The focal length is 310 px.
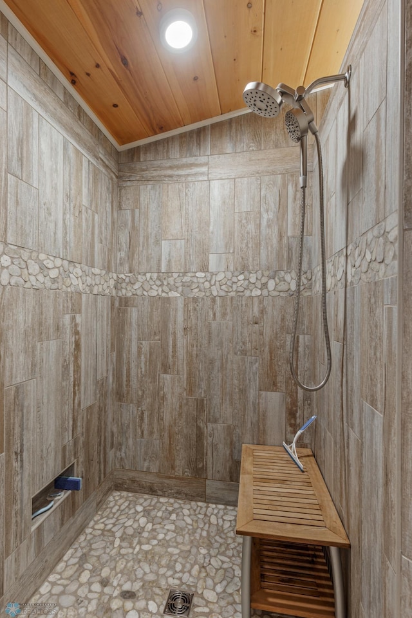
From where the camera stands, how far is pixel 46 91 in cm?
137

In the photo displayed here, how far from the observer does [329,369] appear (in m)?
1.25

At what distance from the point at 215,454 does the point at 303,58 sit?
7.17ft

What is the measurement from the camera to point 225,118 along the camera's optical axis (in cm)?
190

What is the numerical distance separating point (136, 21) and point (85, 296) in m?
1.23

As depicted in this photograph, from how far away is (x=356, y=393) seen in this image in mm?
1023

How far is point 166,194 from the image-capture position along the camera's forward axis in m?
2.00

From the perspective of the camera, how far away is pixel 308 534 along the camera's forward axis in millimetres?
1092

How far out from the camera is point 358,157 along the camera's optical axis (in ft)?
3.39

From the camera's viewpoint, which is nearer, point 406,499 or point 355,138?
point 406,499

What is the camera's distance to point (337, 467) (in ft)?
4.02

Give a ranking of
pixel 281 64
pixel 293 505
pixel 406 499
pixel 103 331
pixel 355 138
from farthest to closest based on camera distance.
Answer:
pixel 103 331
pixel 281 64
pixel 293 505
pixel 355 138
pixel 406 499

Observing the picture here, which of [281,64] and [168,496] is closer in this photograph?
[281,64]

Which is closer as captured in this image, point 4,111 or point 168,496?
point 4,111

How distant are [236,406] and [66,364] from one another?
1.00 meters

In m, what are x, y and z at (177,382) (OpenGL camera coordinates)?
(-0.18, -0.46, -1.98)

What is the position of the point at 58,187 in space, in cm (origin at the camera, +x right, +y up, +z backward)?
(-70, 58, -147)

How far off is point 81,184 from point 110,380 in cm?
118

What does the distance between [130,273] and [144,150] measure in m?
0.81

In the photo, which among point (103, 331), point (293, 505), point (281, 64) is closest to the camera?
point (293, 505)

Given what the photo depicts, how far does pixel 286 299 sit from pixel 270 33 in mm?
1251

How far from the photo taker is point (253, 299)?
188 cm

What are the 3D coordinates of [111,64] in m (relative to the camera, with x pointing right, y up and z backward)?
(-0.43, 1.11, -1.41)
